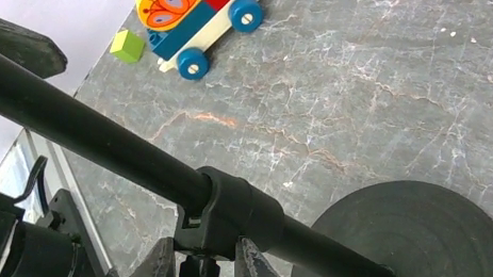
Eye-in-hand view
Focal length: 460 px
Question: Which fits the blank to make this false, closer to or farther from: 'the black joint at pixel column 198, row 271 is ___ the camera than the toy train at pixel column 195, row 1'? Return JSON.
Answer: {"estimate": "farther from"}

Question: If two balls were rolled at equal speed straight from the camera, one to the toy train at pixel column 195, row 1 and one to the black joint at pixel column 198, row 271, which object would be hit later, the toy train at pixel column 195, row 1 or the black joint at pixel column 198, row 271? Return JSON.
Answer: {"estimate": "the toy train"}

